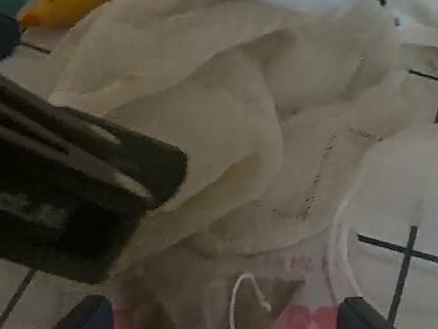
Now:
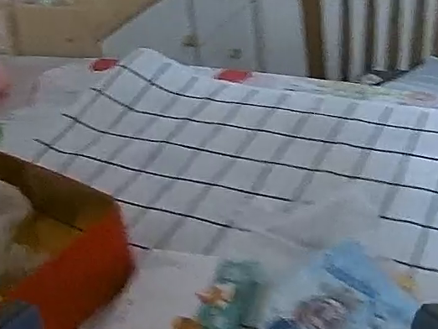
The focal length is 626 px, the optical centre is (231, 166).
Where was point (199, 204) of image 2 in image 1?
out of view
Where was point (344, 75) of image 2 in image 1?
out of view
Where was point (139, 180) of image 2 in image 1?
out of view
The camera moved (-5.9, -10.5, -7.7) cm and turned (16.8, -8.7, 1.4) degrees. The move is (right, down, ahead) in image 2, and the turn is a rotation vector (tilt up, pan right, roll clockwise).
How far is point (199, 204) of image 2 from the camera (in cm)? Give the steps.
Same point in image 1: out of view, so can't triangulate
Depth by eye ≈ 52.9 cm
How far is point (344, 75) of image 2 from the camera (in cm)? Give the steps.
Same point in image 1: out of view, so can't triangulate
Depth by eye ≈ 131.9 cm
